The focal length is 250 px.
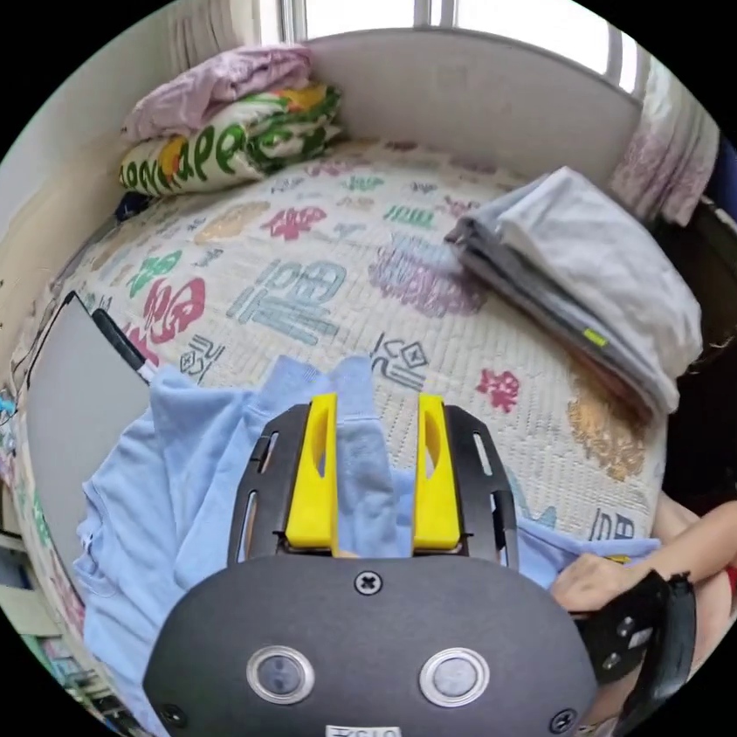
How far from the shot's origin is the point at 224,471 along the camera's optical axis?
0.662 ft

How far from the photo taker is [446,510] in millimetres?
63

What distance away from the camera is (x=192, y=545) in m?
0.159

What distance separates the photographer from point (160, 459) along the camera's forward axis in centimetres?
20.0

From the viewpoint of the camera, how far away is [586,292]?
0.760 feet

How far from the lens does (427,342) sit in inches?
11.15

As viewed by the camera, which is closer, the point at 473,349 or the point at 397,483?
the point at 397,483

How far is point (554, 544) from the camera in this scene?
0.157 m

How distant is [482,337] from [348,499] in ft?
0.785

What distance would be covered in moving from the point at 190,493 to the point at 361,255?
390 mm

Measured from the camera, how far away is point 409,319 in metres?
0.301

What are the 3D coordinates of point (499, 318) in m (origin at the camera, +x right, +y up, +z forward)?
(0.175, 0.070, 0.300)

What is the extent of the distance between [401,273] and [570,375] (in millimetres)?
274

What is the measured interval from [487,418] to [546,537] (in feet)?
0.456

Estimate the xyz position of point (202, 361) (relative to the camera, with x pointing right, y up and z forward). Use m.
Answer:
(-0.219, 0.013, 0.282)

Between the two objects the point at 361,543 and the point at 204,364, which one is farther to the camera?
the point at 204,364

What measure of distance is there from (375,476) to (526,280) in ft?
0.967

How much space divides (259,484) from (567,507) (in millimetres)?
293

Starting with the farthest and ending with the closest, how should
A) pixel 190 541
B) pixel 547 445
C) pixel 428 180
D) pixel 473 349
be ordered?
pixel 428 180 > pixel 473 349 > pixel 547 445 > pixel 190 541

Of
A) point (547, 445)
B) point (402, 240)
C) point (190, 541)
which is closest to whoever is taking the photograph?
point (190, 541)

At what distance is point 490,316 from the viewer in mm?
302

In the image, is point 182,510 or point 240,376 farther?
point 240,376

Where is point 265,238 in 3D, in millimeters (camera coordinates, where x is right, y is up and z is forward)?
(-201, 255, 423)
